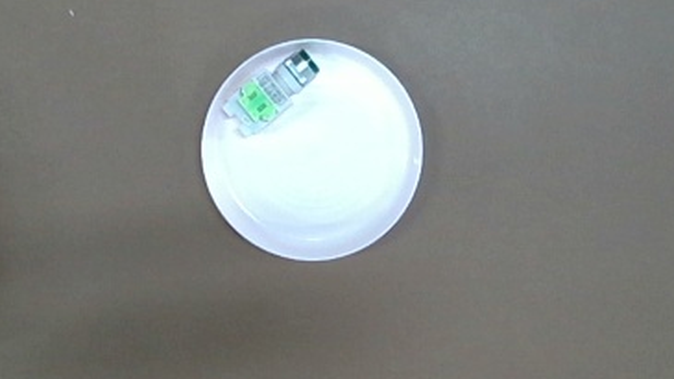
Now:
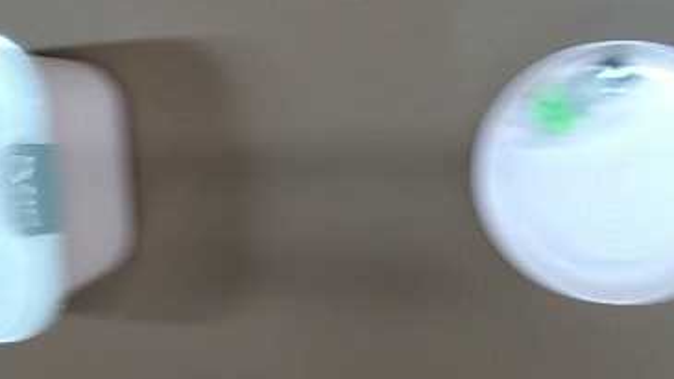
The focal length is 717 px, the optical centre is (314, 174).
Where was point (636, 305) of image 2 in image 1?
[344, 261]
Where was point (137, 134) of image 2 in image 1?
out of view
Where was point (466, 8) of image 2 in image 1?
[176, 19]
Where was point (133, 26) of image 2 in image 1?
out of view
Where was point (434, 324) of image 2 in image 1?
[178, 307]
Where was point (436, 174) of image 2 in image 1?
[165, 169]
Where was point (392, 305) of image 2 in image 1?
[137, 296]
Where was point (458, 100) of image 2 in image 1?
[178, 101]
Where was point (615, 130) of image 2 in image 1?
[310, 115]
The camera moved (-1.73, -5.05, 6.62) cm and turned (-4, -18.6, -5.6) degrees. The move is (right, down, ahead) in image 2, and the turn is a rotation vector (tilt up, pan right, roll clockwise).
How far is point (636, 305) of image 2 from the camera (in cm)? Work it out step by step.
Match in image 1: (344, 261)
Lens distortion: small
With the camera's turn undone = (344, 261) rotated by (4, 18.6, 5.6) degrees = (581, 229)
Disparity in y = 229 - 305 = -76 px
Pixels from centre = 229 - 174 = 55 px
Depth = (focal length · move down - pixels from centre · move ahead) / disparity = (717 · (-5.05) - 55 · 6.62) / (-76) = (-3620.85 - 364.1) / (-76) = -3984.95 / (-76) = 52.4 cm
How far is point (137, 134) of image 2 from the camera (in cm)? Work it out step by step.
Match in image 1: out of view, so can't triangulate
Depth by eye ≈ 65.3 cm
